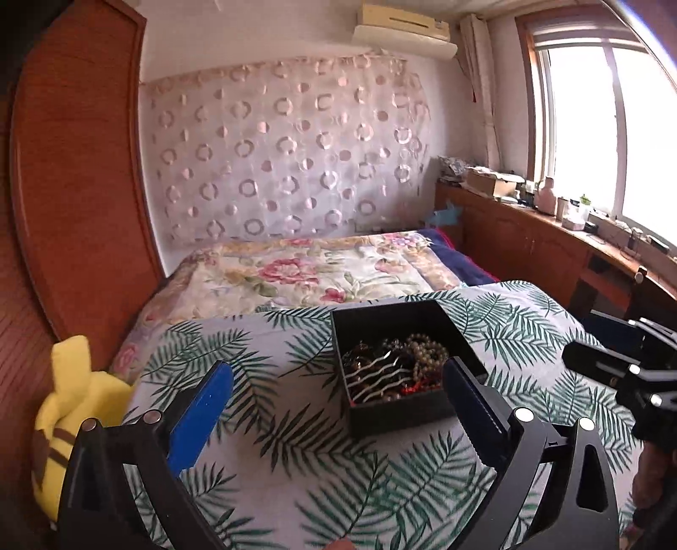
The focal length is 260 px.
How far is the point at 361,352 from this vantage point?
299 mm

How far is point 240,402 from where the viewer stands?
0.806ft

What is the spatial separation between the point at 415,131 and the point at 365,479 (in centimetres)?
230.6

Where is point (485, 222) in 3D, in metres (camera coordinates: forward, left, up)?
(1.583, -1.039, 0.461)

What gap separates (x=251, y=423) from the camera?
0.732 ft

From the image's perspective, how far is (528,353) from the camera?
0.28 meters

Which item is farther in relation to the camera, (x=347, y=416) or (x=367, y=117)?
(x=367, y=117)

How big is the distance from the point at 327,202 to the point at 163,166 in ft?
4.71

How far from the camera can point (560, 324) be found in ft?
1.03

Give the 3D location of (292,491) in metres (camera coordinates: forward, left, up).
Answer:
(0.164, 0.038, -0.168)

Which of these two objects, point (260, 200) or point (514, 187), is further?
point (260, 200)

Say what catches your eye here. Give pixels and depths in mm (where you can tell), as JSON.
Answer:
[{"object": "black open box", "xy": [394, 413], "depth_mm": 194}, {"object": "yellow plush toy", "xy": [63, 427]}, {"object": "palm-leaf cloth", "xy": [262, 427], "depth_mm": 220}, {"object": "floral bed", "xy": [304, 275], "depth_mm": 1105}, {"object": "wooden counter", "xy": [550, 237], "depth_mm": 1056}]

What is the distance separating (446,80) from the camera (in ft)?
5.29

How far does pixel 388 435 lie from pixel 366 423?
0.04 metres

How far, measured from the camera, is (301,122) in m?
1.69

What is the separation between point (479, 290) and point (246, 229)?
194.4 centimetres

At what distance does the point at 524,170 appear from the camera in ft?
4.84

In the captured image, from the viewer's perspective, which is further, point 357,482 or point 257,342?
point 257,342
